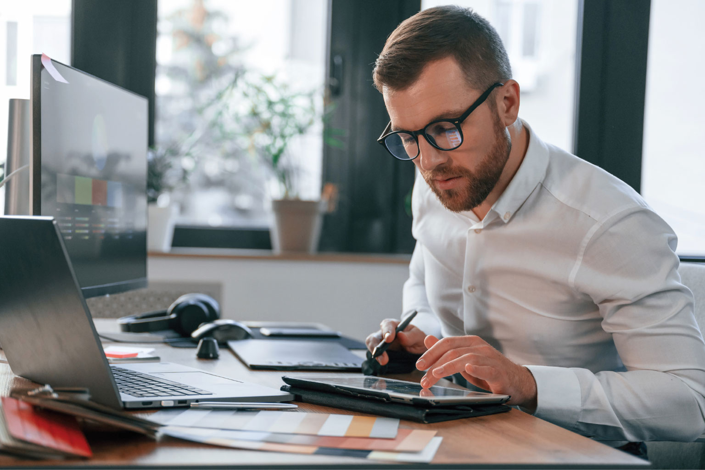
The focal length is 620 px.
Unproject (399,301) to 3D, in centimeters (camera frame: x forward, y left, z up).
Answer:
(241, -18, -26)

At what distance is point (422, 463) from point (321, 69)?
225cm

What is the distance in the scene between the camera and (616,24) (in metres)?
2.34

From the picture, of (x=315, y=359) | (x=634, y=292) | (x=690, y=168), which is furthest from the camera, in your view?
(x=690, y=168)

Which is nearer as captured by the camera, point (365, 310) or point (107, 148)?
point (107, 148)

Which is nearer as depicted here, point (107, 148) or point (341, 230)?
point (107, 148)

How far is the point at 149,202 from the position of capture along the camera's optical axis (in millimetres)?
2443

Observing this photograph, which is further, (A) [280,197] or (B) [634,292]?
(A) [280,197]

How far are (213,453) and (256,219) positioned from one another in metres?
2.12

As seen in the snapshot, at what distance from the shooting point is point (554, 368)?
97cm

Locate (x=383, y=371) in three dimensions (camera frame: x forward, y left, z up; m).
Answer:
(1.11, -0.06, -0.25)

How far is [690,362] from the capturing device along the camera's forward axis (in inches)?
38.6

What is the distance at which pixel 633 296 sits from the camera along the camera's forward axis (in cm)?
103

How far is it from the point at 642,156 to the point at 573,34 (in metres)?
0.59

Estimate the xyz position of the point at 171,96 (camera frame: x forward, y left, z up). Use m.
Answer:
(2.62, 0.77, 0.59)

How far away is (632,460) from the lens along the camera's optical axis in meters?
0.64

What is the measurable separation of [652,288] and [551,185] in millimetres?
295

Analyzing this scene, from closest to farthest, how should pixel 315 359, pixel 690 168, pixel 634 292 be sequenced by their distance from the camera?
1. pixel 634 292
2. pixel 315 359
3. pixel 690 168

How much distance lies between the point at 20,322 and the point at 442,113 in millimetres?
751

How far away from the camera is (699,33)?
7.70 ft

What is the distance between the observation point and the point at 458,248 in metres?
1.40

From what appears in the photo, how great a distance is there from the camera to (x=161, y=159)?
95.3 inches

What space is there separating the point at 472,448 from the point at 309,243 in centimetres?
185
